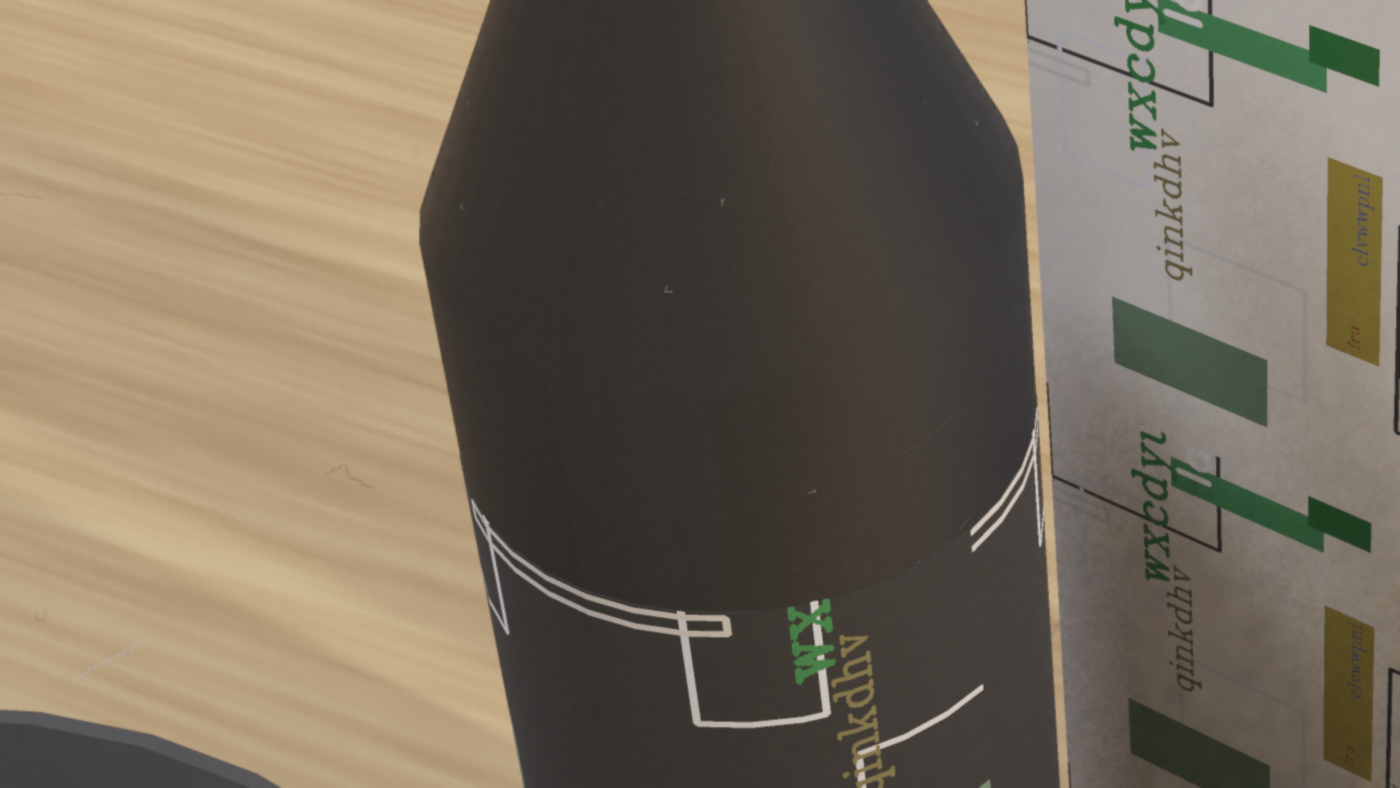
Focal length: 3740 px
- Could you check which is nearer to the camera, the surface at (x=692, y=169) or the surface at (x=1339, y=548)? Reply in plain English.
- Going with the surface at (x=692, y=169).
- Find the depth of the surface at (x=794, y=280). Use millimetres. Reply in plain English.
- Somewhere near 436 mm.
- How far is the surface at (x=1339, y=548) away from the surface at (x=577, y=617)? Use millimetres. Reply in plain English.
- 113 mm
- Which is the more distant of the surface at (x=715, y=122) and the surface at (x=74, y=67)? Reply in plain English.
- I think the surface at (x=74, y=67).
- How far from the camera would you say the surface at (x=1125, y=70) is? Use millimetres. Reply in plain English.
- I'd estimate 490 mm.
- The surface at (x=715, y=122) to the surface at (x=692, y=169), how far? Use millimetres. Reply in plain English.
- That's roughly 6 mm.
